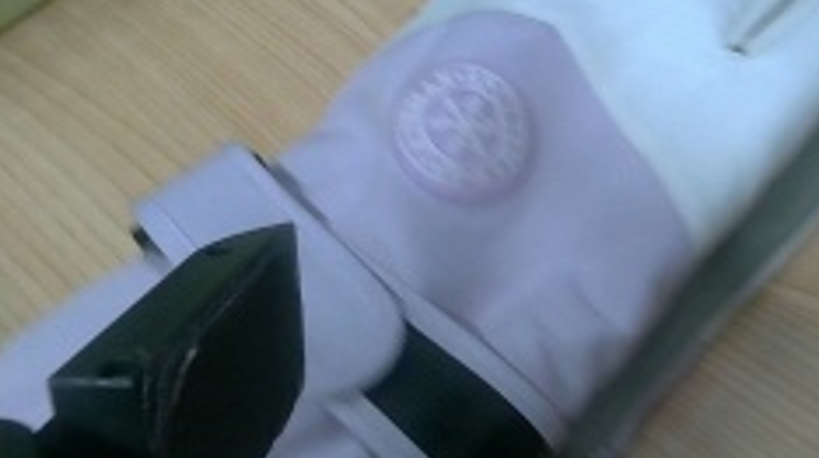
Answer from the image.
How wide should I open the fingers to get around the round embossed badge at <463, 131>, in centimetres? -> approx. 2.7 centimetres
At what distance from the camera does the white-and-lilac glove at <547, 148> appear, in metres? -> approx. 0.158 metres
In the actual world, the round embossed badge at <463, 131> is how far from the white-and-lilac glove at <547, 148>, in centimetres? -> approx. 1.8 centimetres
